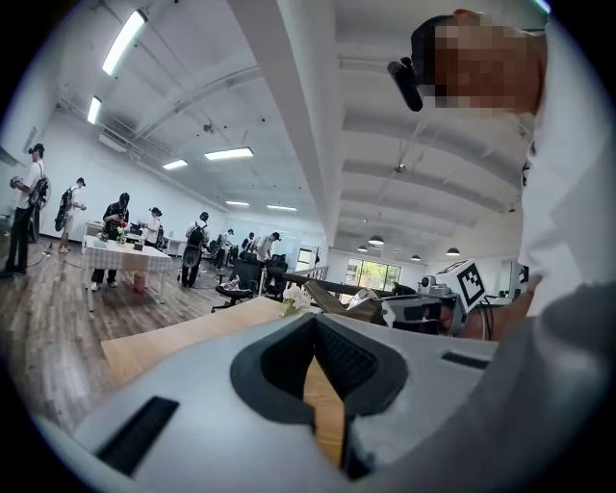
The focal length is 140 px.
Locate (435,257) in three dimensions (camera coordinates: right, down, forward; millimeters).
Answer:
(5321, 567, 5023)

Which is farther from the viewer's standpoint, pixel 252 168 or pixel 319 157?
pixel 252 168

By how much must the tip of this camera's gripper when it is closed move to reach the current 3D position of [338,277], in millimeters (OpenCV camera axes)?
(1061, 1206, 5197)

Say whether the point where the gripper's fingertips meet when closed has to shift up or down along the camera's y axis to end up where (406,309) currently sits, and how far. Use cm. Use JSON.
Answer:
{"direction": "down", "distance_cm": 3.8}

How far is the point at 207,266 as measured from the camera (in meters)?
4.862

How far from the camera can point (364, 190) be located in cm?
422.5

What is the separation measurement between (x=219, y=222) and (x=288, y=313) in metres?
6.860

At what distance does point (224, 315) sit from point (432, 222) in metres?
6.710

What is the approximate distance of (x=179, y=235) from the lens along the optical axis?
14.790 feet

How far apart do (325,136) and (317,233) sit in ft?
13.444

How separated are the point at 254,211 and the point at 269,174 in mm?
1965

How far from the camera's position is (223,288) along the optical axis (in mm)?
1887

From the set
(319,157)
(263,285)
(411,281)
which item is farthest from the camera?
(411,281)

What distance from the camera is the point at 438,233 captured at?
4859 mm

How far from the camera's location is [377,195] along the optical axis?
171.47 inches

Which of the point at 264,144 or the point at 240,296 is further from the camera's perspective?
the point at 264,144

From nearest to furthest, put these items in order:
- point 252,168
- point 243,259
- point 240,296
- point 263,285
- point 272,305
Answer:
point 272,305
point 240,296
point 243,259
point 263,285
point 252,168

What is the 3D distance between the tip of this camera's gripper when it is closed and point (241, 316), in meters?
0.907

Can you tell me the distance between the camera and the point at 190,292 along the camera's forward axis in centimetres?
230.2

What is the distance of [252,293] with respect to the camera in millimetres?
2195

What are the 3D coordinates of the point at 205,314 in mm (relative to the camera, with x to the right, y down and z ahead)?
(-1569, 1059, 1791)

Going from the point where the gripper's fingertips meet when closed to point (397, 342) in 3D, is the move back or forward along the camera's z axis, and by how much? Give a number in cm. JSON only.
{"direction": "back", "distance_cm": 5.7}

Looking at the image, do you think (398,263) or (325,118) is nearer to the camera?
(325,118)

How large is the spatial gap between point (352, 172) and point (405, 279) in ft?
14.720

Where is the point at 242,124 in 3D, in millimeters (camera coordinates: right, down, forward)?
(-1437, -2544, 2409)

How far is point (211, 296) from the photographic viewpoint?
2509 millimetres

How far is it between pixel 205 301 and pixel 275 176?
154.70 inches
